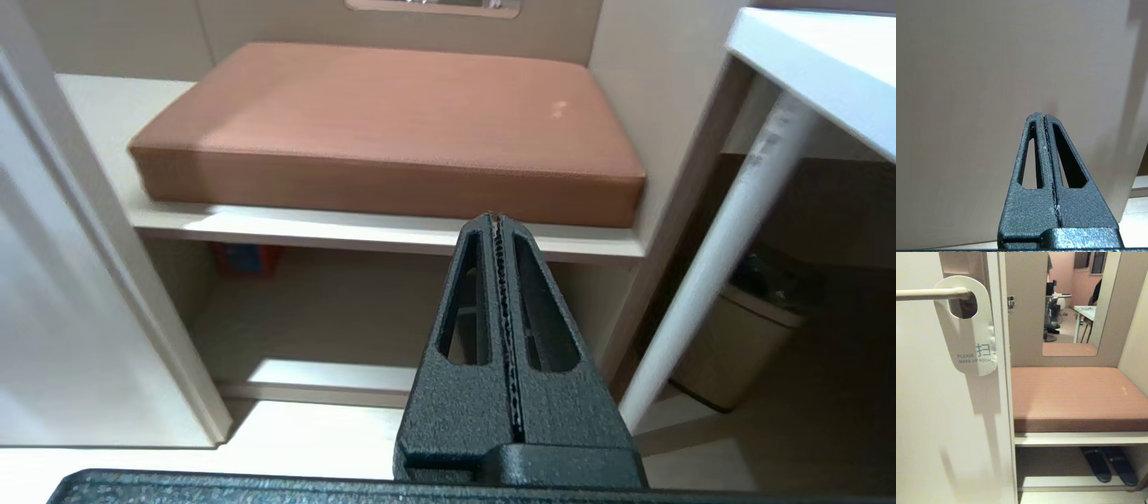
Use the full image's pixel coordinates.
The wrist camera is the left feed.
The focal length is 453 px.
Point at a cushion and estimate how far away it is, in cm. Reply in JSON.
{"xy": [392, 118], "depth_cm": 65.6}
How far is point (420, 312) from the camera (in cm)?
96.8
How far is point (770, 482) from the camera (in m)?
0.81
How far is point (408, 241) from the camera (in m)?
0.60
